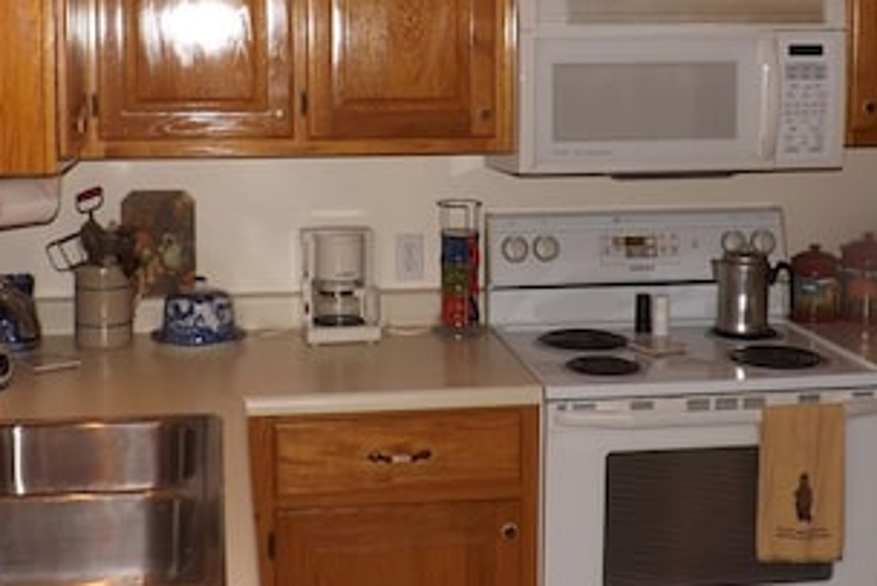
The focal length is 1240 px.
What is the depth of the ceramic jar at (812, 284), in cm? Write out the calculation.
Opposite edges: (815, 244), (815, 323)
Real span ≈ 19.8 cm
Apparent span = 323 - 244 = 79 px
Distance from the camera = focal length · real span / apparent span = 1240 · 19.8 / 79 = 310.8 cm
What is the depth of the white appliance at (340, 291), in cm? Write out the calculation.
Opposite edges: (335, 224), (342, 343)
Real span ≈ 28.3 cm
Apparent span = √((342 - 335)² + (343 - 224)²) = 119 px
Distance from the camera = focal length · real span / apparent span = 1240 · 28.3 / 119 = 294.9 cm
